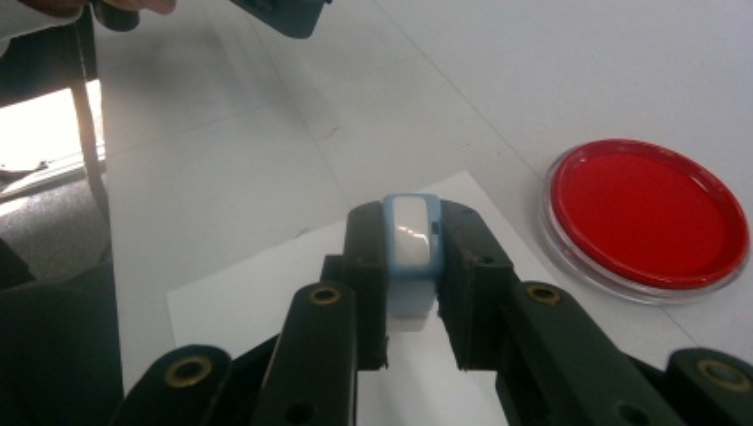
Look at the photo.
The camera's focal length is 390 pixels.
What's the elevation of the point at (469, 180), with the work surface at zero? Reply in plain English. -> It's 0 millimetres up.
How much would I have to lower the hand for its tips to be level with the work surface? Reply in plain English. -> The drop is 54 millimetres.
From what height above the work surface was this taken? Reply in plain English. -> The camera is at 151 millimetres.
